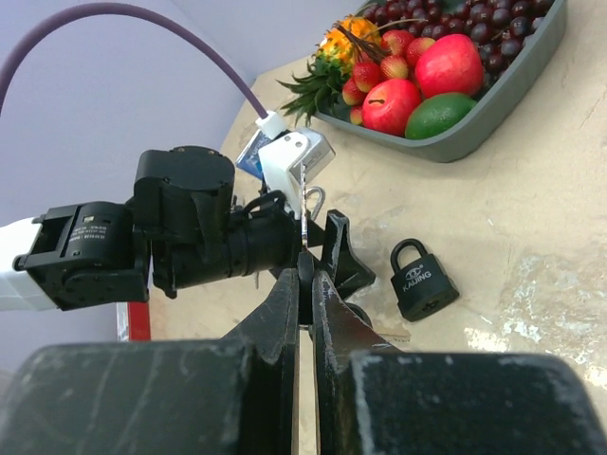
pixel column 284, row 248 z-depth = 34.4 cm
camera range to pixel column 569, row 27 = 41.0 cm
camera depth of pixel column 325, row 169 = 58.8 cm
